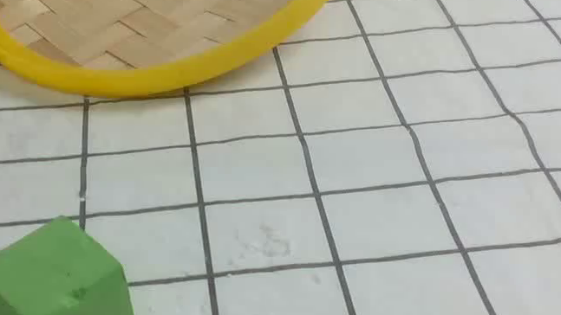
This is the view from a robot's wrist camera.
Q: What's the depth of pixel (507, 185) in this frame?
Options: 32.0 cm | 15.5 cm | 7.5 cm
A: 32.0 cm
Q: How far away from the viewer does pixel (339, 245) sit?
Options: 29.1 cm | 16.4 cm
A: 29.1 cm
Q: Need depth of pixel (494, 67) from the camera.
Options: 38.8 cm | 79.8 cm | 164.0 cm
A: 38.8 cm
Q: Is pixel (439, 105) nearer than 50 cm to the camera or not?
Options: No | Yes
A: Yes
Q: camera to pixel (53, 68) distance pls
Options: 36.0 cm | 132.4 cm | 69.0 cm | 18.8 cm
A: 36.0 cm
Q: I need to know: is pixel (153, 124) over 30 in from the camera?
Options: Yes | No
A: No
